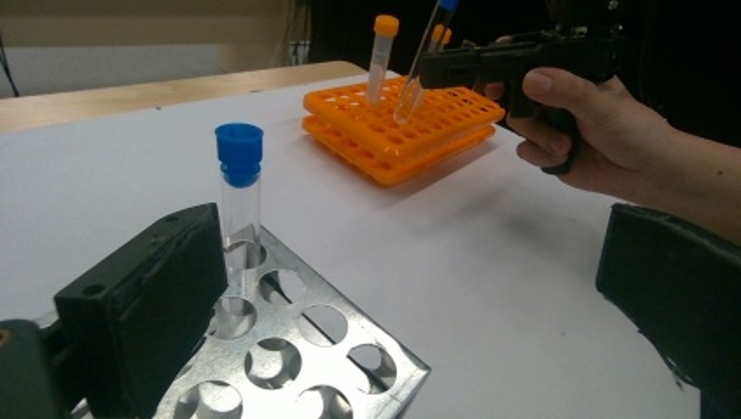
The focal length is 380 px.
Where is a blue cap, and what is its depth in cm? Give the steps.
Pixel: (238, 135)
Opposite edges: (239, 123), (239, 187)
Apparent size = 187 - 123 = 64 px
Physical size: about 2.3 cm
Depth = focal length * physical size / apparent size = 380 * 2.3 / 64 = 13.7 cm
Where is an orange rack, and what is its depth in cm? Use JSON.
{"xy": [390, 149], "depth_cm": 32.6}
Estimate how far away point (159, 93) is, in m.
0.447
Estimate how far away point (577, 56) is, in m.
0.251
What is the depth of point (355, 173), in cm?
37.1
